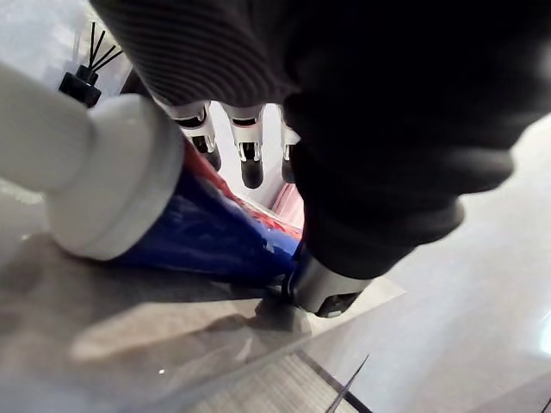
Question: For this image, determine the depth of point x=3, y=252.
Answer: The depth is 2.5in.

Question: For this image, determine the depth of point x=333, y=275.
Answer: The depth is 3.6in.

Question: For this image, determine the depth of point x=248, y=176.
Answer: The depth is 7.7in.

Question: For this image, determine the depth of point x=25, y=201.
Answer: The depth is 3.2in.

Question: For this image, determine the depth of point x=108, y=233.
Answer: The depth is 2.6in.

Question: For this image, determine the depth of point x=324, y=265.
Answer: The depth is 3.5in.

